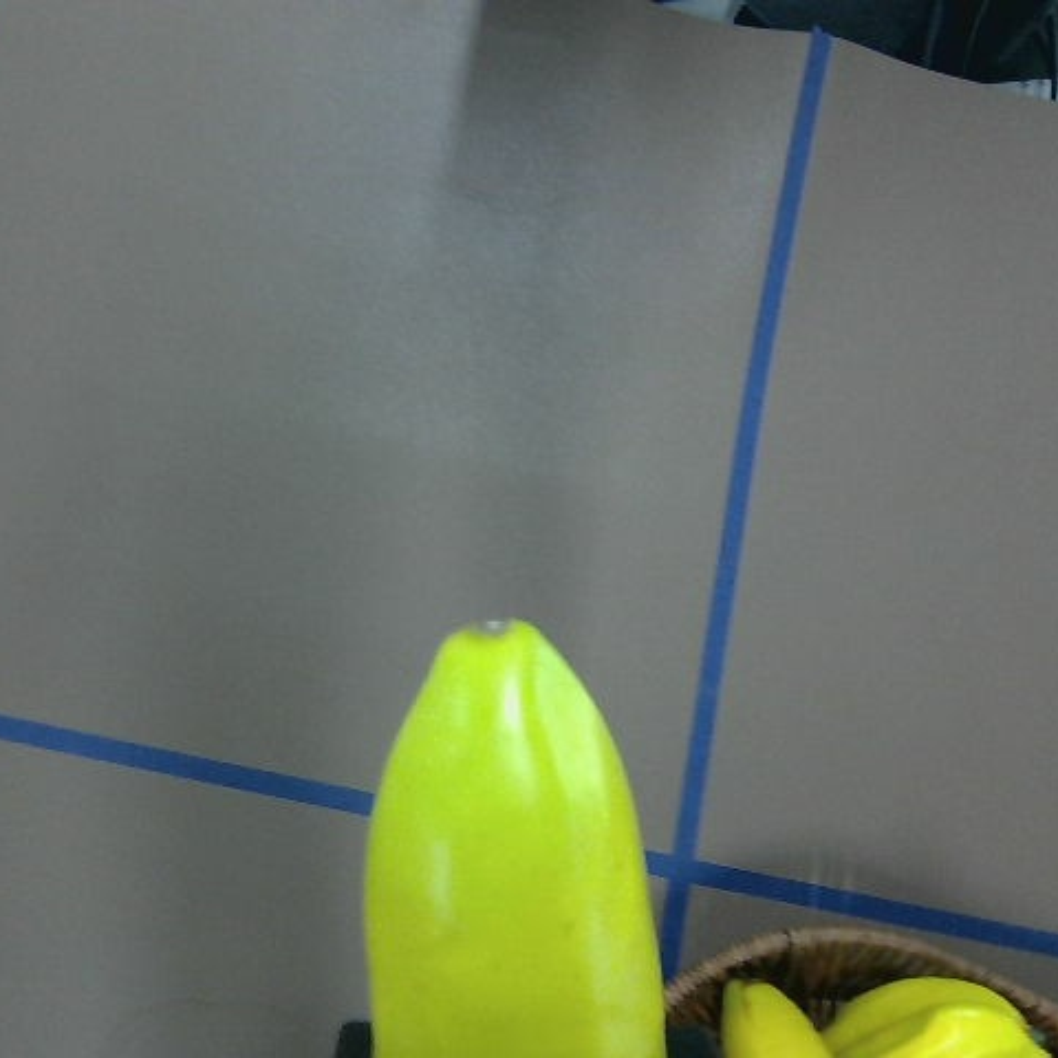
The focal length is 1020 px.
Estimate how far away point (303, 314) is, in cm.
47.1
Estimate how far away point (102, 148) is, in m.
0.48
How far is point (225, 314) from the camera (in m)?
0.47
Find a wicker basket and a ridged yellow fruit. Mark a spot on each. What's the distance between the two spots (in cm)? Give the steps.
Wicker basket: at (823, 968), depth ≈ 41.4 cm
Ridged yellow fruit: at (510, 926), depth ≈ 11.7 cm
Offset across the image ≈ 20.1 cm
Depth offset = 41.4 - 11.7 = 29.7 cm
Straight-line distance = √(offset across the image² + depth offset²) = √(20.1² + 29.7²) = 35.9 cm
